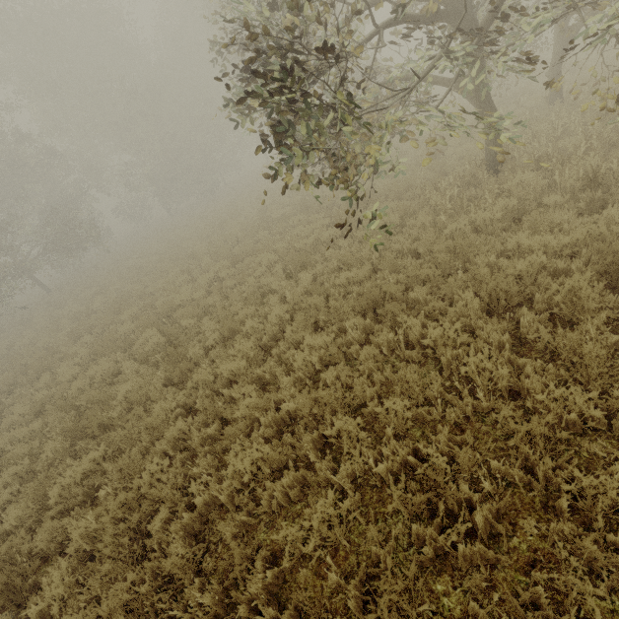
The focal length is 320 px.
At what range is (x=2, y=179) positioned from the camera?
21796 millimetres

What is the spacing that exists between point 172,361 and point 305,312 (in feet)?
11.5

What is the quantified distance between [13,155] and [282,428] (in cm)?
2824

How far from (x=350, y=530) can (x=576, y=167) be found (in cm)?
844

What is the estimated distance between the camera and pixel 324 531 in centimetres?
339

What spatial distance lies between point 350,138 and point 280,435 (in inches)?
183

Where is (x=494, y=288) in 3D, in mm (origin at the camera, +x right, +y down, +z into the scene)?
(3007, -346, 5139)

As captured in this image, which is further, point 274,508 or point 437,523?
point 274,508

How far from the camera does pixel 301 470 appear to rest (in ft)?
13.6

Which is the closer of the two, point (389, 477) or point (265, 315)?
point (389, 477)

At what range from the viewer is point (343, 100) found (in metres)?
3.95

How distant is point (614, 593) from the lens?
2.51 metres

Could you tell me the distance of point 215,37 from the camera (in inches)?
364

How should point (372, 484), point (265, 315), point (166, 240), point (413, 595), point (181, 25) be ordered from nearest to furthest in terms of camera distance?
1. point (413, 595)
2. point (372, 484)
3. point (265, 315)
4. point (166, 240)
5. point (181, 25)

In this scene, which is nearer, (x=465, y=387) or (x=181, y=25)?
(x=465, y=387)

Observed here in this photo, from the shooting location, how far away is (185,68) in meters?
29.1

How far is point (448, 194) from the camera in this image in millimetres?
8597

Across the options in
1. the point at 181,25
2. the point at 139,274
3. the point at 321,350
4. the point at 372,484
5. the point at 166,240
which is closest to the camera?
the point at 372,484

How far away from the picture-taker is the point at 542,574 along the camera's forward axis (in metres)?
2.75

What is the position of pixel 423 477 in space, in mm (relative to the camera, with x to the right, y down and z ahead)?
(1314, 1942, 3642)

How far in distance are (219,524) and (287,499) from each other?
1.06 meters

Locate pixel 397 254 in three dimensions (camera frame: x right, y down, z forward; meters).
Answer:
(2.08, -1.29, 7.45)
